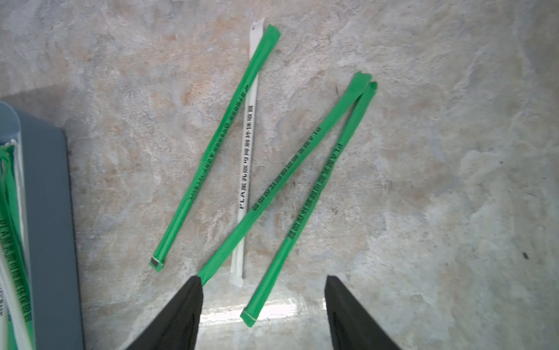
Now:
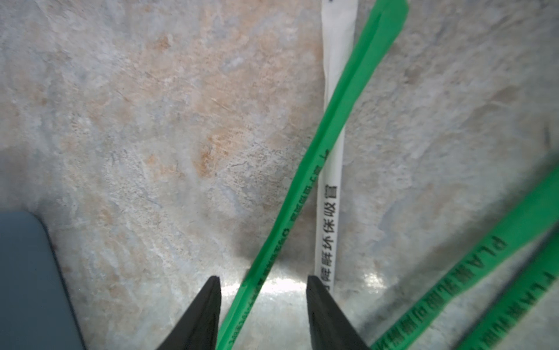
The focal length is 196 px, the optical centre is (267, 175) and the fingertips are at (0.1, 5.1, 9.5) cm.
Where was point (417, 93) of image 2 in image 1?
[288, 70]
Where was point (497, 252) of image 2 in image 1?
[317, 133]
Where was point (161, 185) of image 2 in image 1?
[158, 109]
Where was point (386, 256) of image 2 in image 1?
[277, 145]
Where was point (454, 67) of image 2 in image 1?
[302, 61]
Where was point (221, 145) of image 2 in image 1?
[197, 89]
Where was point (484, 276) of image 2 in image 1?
[316, 147]
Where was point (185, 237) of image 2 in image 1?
[169, 141]
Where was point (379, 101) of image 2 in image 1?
[273, 72]
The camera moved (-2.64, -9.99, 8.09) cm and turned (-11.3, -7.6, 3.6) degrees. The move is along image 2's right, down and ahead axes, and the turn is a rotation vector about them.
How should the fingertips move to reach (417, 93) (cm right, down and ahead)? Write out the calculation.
Same point in image 1: (288, 70)
Lens distortion: small
With the camera's turn undone = (288, 70) rotated by (11.3, 7.6, -3.6) degrees = (311, 8)
Shift in x = 311 - 417 = -106 px
Pixels from centre = 311 - 267 = 44 px
Depth = (focal length * move right - pixels from centre * move ahead) / shift = (196 * (-2.64) - 44 * 8.09) / (-106) = (-517.44 - 355.96) / (-106) = -873.4 / (-106) = 8.2 cm
Right of the camera ~ 6.3 cm
Down from the camera ~ -3.2 cm
Offset = (right, down, depth) - fingertips = (6.3, -3.2, 8.2) - (0.1, 5.1, 9.5) = (6.2, -8.3, -1.3) cm
Would the fingertips close on that exact spot? no
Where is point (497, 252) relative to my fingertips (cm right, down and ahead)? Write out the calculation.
Same point in image 1: (317, 133)
Lens distortion: small
With the camera's turn undone = (317, 133) rotated by (11.3, 7.6, -3.6) degrees = (346, 83)
Shift in y = 83 - 252 = -169 px
Pixels from centre = 83 - 175 = -92 px
Depth = (focal length * move down - pixels from centre * move ahead) / shift = (196 * (-9.99) - (-92) * 8.09) / (-169) = (-1958.04 - (-744.28)) / (-169) = -1213.76 / (-169) = 7.2 cm
Right of the camera = (x - centre x) * depth / focal length = (497 - 267) * 7.2 / 196 = 8.4 cm
Down from the camera = (y - centre y) * depth / focal length = (252 - 175) * 7.2 / 196 = 2.8 cm
Offset = (right, down, depth) - fingertips = (8.4, 2.8, 7.2) - (0.1, 5.1, 9.5) = (8.3, -2.3, -2.3) cm
Would the fingertips close on that exact spot? no
